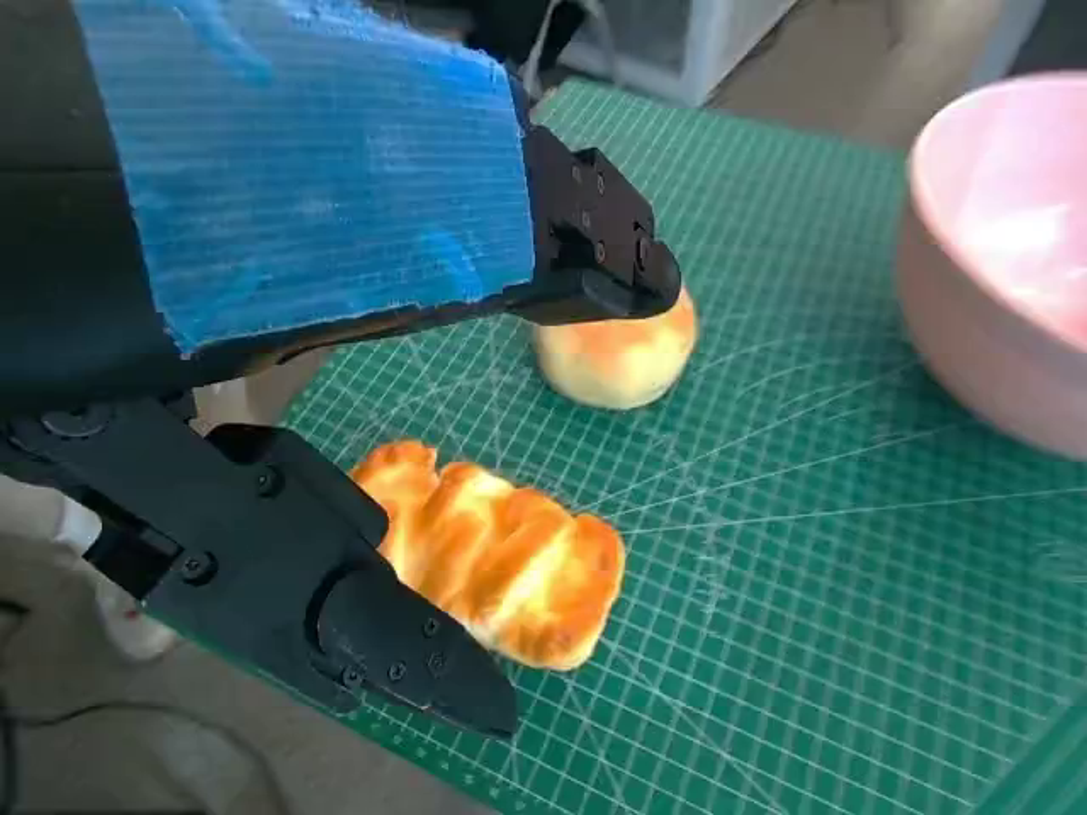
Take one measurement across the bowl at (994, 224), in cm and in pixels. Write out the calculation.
Real size ≈ 15.9 cm
Edges: (991, 85), (991, 423)
Size in the image = 423 - 85 = 338 px
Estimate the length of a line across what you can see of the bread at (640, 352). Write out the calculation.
Real size ≈ 7.1 cm
Edges: (545, 377), (695, 339)
Size in the image = sqrt((695 - 545)^2 + (377 - 339)^2) = 155 px
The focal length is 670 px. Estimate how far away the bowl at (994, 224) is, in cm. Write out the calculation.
Depth = focal length * real size / size in the image = 670 * 15.9 / 338 = 31.5 cm
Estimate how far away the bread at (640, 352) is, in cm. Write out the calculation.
Depth = focal length * real size / size in the image = 670 * 7.1 / 155 = 30.7 cm
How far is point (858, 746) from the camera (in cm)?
23.3
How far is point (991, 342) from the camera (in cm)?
26.0
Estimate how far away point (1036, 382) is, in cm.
25.3
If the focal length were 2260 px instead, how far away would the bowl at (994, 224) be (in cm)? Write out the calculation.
Depth = focal length * real size / size in the image = 2260 * 15.9 / 338 = 106.3 cm
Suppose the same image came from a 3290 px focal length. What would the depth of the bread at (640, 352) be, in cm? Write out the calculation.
Depth = focal length * real size / size in the image = 3290 * 7.1 / 155 = 150.7 cm
